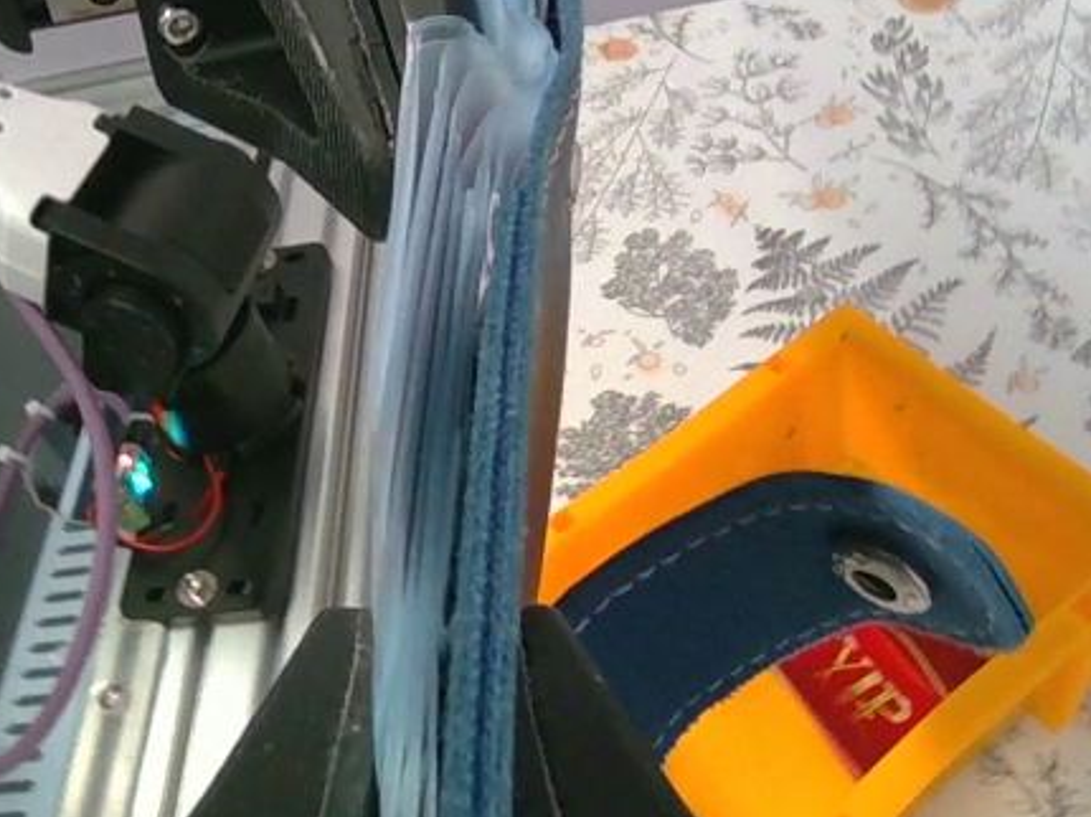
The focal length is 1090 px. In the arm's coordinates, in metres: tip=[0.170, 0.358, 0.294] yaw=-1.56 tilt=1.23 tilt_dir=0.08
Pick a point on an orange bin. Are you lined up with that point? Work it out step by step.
Orange bin: pixel (848, 407)
Going straight down, the gripper lands at: (452, 666)
Error right in the image ~ 0.086 m
Error up in the image ~ 0.191 m
Image right, in the arm's axes = (cos(yaw), sin(yaw)) = (cos(-1.56), sin(-1.56)) = (0.011, -1.000)
Image up, in the arm's axes = (-sin(yaw), cos(yaw)) = (1.000, 0.011)
Move = error right * image right + error up * image up = 0.086 * (0.011, -1.000) + 0.191 * (1.000, 0.011) = (0.192, -0.084) m
New position = tip + move = (0.170, 0.358) + (0.192, -0.084) = (0.362, 0.274) m
Distance to move = sqrt(0.192**2 + (-0.084)**2) = 0.210 m
Lined up (within 0.02 m)? 0.210 >= 0.02, so no
